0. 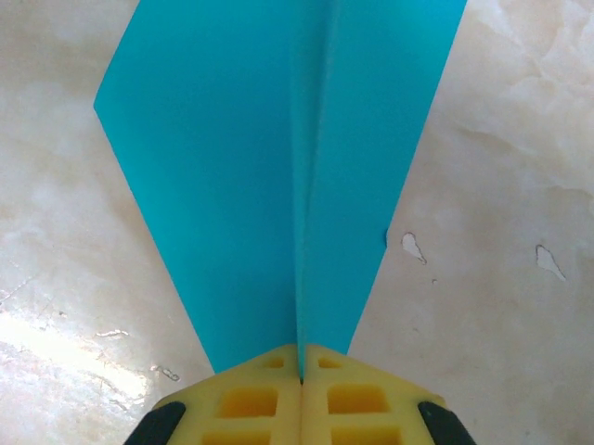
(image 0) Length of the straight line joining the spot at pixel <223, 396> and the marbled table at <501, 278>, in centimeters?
10.3
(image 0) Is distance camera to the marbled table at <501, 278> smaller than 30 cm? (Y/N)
Y.
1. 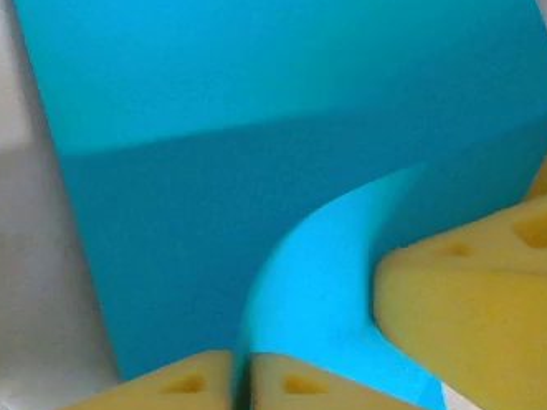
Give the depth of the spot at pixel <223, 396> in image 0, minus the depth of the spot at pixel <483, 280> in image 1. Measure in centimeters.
-3.3
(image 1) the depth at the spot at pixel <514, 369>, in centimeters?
10.3
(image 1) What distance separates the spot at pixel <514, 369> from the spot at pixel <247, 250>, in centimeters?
4.7
